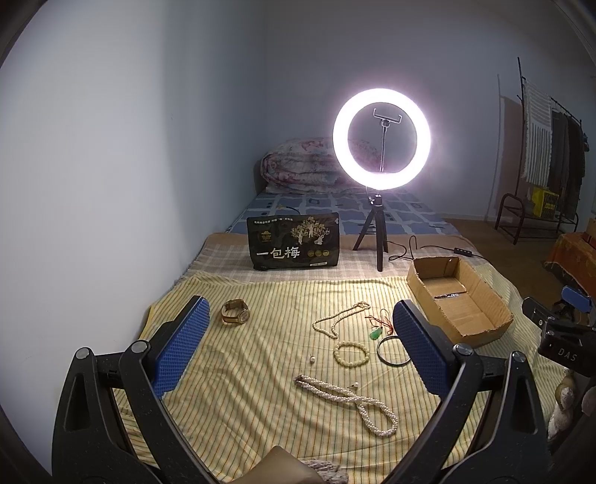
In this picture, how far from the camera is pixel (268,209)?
112.3 cm.

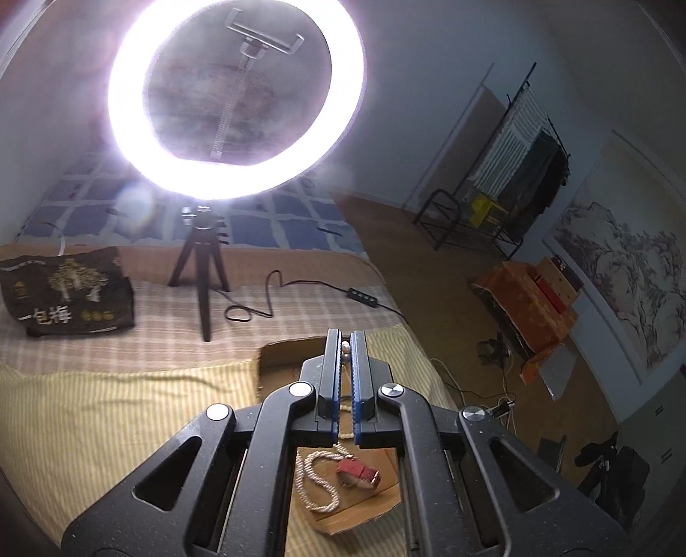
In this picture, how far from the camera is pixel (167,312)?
35.1 cm.

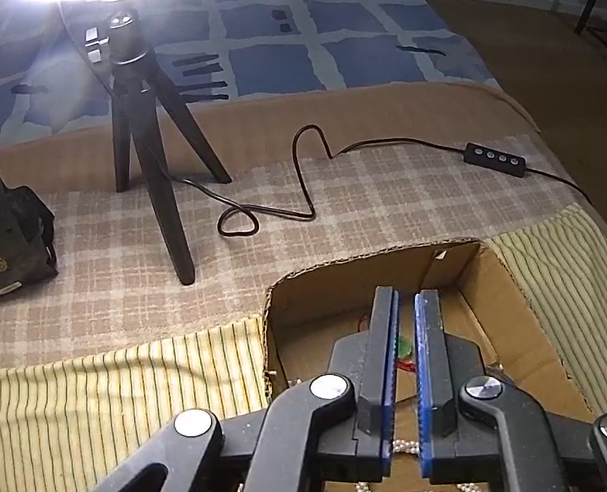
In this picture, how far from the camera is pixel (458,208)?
39.6 cm.

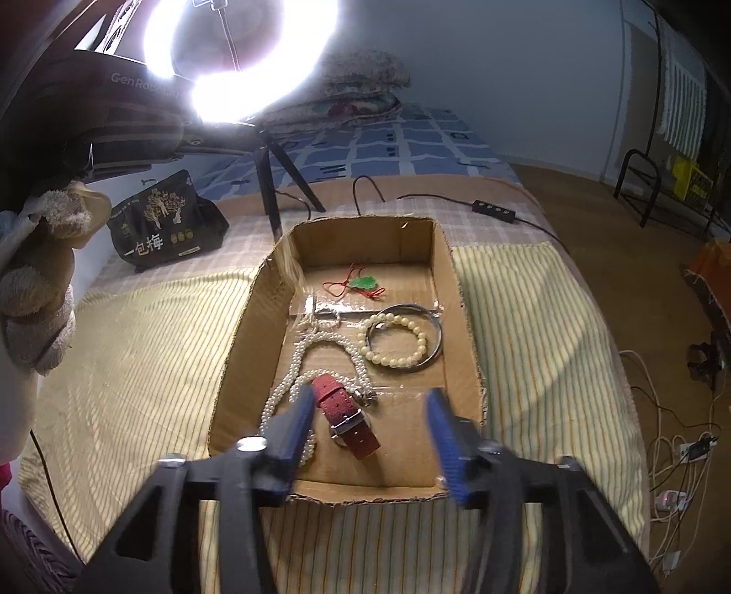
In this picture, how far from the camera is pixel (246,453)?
6.9 cm.

